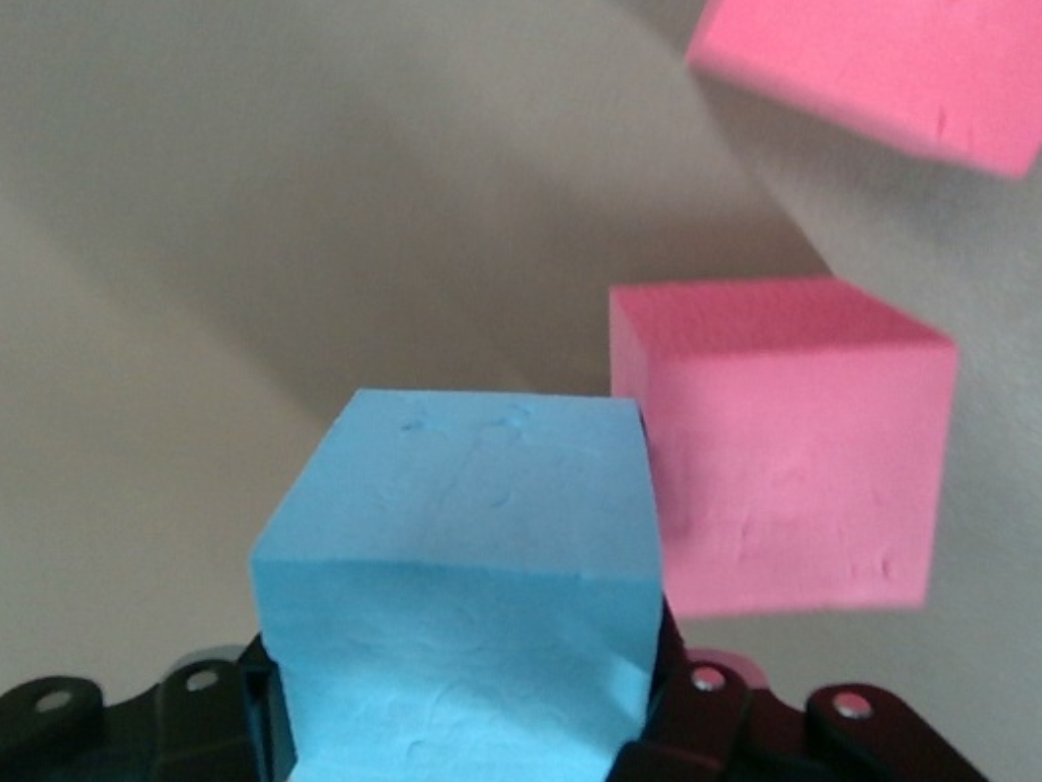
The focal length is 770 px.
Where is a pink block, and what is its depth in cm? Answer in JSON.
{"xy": [792, 395], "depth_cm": 15.2}
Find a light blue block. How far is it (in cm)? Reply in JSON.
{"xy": [458, 587], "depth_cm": 10.9}
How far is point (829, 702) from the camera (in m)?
0.107
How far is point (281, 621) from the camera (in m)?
0.114
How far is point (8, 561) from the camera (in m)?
0.272
